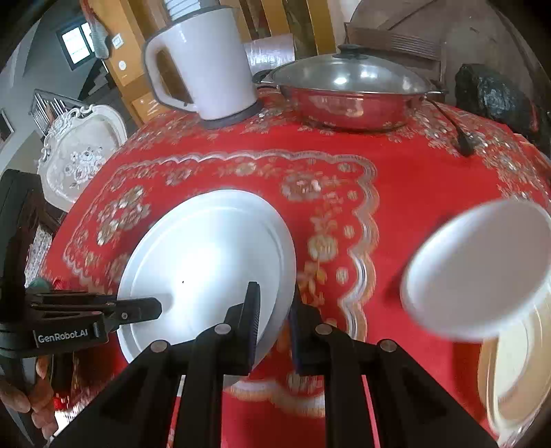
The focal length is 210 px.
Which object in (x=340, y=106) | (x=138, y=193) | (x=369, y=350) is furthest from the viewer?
(x=138, y=193)

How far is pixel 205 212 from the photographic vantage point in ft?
0.57

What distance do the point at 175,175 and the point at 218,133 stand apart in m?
0.12

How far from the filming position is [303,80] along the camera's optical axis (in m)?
0.31

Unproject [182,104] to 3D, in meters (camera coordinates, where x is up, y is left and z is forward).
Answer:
(0.256, 0.179, 0.338)

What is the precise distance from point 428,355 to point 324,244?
5.35 inches

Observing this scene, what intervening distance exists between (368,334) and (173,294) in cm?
16.9

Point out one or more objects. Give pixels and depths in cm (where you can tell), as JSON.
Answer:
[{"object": "white plate", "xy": [206, 269], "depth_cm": 18.0}, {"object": "red tablecloth", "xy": [430, 185], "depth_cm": 19.4}, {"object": "white bowl", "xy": [475, 265]}]

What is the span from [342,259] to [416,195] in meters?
0.12

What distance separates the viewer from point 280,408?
0.387 feet

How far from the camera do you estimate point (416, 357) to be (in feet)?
0.37

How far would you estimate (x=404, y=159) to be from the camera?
0.735ft

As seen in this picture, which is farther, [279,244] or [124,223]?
[124,223]

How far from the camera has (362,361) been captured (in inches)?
2.55

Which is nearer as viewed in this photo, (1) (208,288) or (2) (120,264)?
(1) (208,288)

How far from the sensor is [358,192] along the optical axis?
0.21 meters

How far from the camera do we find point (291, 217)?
211 millimetres

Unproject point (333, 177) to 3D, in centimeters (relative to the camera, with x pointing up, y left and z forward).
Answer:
(6.4, -6.8, 23.0)
